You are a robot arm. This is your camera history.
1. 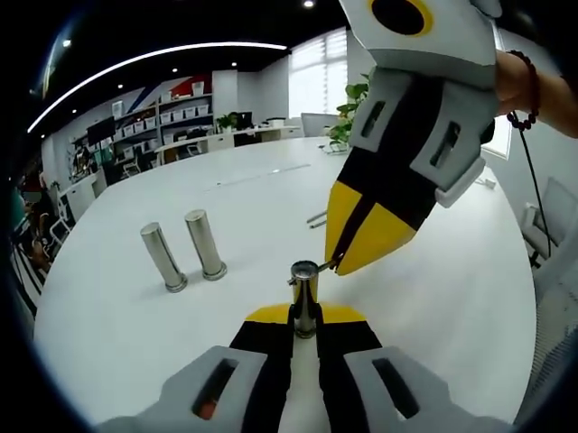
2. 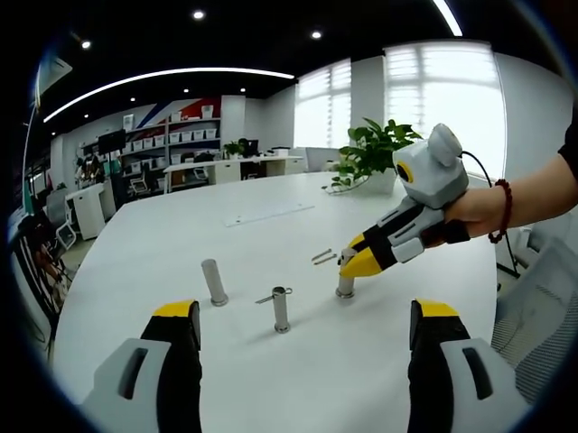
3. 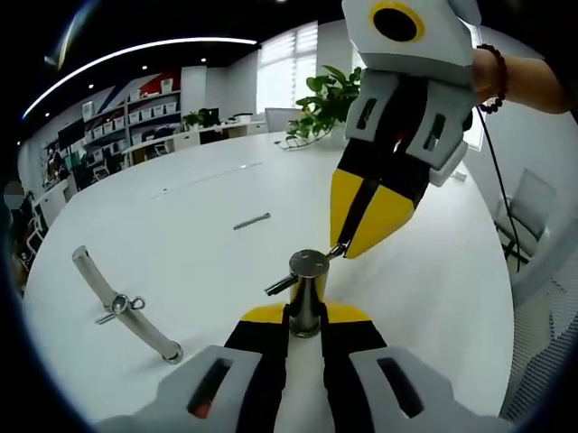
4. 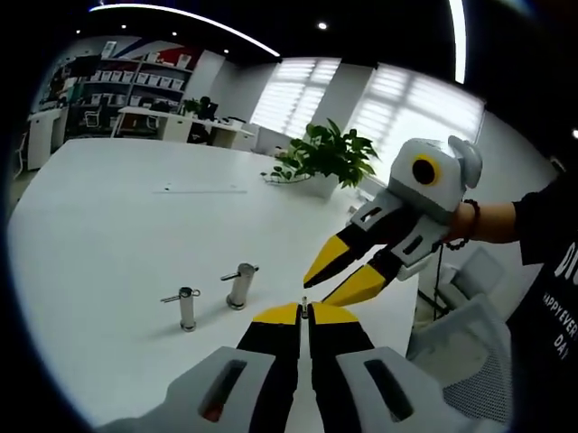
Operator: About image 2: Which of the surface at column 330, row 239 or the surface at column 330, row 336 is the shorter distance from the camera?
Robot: surface at column 330, row 336
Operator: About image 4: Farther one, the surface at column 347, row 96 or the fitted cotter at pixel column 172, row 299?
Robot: surface at column 347, row 96
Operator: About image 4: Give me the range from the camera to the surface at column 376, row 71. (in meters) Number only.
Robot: 2.22
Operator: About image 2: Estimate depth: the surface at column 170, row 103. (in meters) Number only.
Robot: 3.63
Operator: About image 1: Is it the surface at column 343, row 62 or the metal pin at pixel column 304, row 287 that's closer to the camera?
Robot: metal pin at pixel column 304, row 287
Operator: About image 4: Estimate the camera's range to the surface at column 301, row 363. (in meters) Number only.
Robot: 0.18
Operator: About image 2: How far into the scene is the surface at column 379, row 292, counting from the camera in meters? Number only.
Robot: 0.25
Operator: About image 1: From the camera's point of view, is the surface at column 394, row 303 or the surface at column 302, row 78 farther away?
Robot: surface at column 302, row 78
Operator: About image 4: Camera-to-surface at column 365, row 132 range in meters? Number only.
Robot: 2.45
